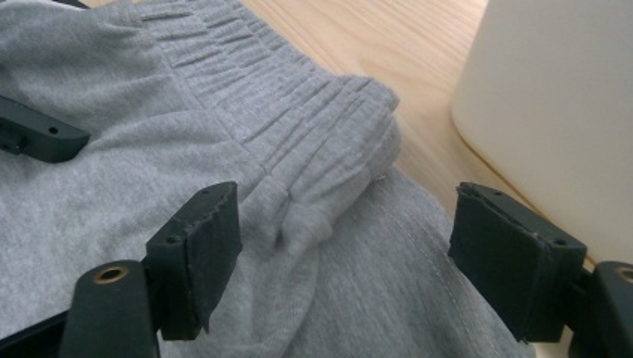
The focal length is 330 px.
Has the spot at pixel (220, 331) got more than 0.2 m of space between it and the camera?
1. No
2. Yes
1

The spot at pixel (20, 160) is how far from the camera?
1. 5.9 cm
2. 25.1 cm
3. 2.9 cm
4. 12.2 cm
4

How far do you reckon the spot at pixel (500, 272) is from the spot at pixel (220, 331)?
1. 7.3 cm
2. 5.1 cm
1

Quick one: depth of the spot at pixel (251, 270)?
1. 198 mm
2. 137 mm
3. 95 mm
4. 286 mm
3

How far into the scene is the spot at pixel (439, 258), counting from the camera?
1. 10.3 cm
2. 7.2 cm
1

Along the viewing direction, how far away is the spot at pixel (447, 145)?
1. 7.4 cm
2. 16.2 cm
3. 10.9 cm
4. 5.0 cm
2

